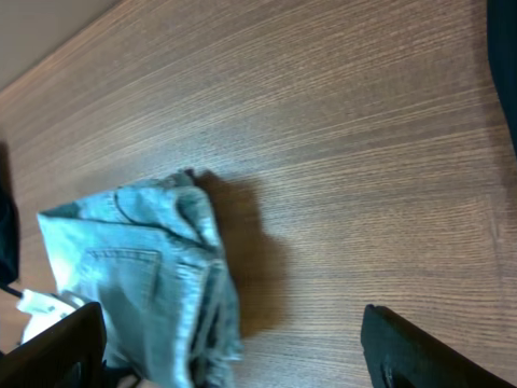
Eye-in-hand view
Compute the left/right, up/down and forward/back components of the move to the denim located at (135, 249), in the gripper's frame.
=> Left 9.2 centimetres, then down 9.8 centimetres, then forward 18.1 centimetres
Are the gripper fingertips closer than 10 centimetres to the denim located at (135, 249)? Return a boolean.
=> False
